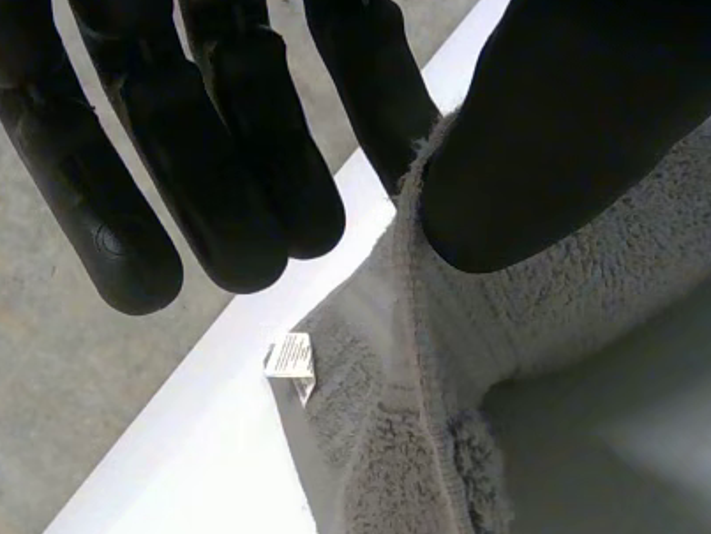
[INFO] Distance (the spot at pixel <630, 504>, the spot at pixel <193, 309>) (centimetres): 54.4
[INFO] the spot at pixel <680, 432> camera range (centimetres): 21.0
[INFO] distance the spot at pixel <46, 251> to the spot at pixel <304, 508> (centimetres): 41.9
[INFO] the spot at pixel <193, 309> depth (from camera) (centimetres): 68.9
[INFO] the spot at pixel <630, 504> depth value (centimetres): 20.4
[INFO] depth at the spot at pixel <161, 370> (centimetres): 68.1
[INFO] range the spot at pixel <161, 370> to the spot at pixel <680, 533> (centimetres): 56.9
[INFO] the spot at pixel <680, 533> camera depth (centimetres): 18.9
